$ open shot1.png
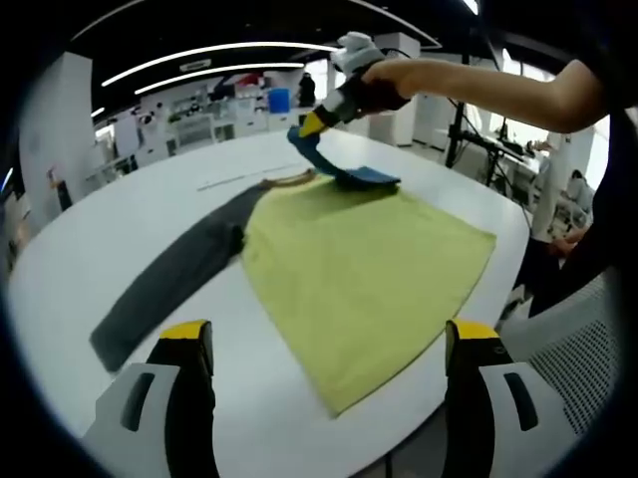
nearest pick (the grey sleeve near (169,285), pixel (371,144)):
the grey sleeve near (169,285)
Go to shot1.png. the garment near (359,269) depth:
252 millimeters
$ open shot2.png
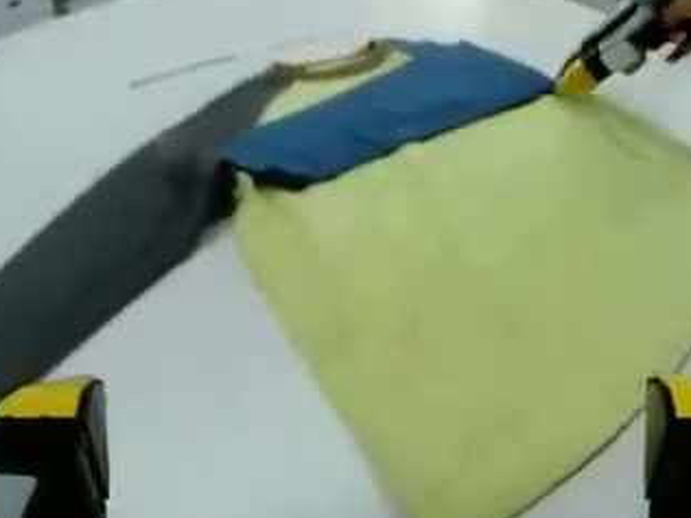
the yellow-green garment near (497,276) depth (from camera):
242 millimeters
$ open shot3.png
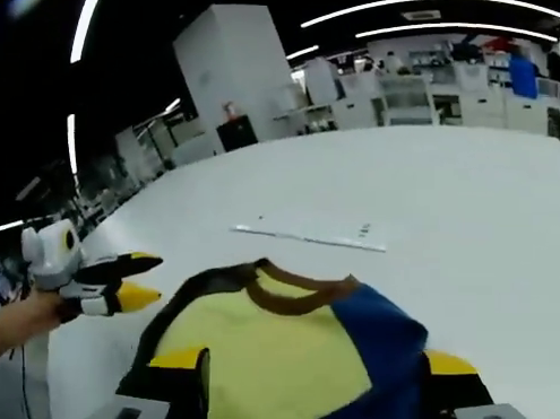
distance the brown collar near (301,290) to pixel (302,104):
2489 millimeters
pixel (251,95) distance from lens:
2581 millimeters
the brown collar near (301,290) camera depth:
241 millimeters
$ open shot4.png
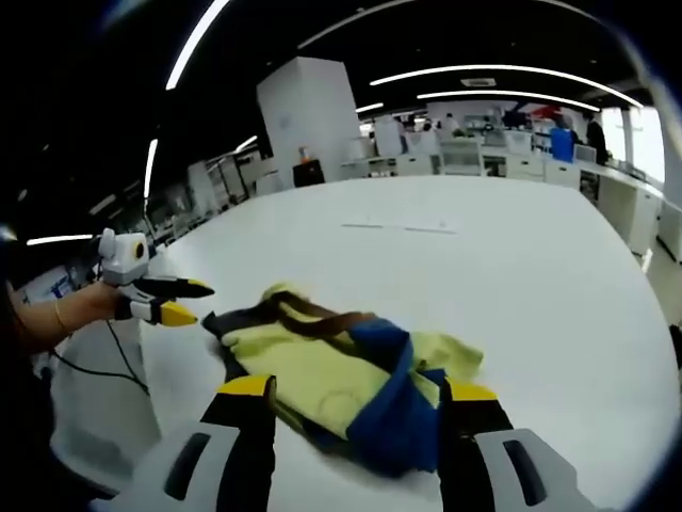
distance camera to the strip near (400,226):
490 millimeters
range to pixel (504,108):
3507 millimeters
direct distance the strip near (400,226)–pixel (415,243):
94 millimeters
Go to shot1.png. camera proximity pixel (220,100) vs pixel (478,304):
pixel (478,304)
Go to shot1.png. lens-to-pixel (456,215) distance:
366 millimeters
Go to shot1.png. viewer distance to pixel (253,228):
312 millimeters
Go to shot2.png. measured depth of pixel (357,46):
493 millimeters
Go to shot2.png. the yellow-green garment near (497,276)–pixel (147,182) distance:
249 millimeters
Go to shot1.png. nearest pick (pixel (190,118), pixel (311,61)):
pixel (190,118)
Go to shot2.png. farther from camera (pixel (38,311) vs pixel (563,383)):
pixel (38,311)
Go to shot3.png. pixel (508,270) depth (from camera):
155 millimeters
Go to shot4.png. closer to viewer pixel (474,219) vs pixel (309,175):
pixel (474,219)
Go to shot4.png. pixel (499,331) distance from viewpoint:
203 millimeters
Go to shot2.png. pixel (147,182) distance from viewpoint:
318 millimeters
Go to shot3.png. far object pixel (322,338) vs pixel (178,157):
pixel (178,157)
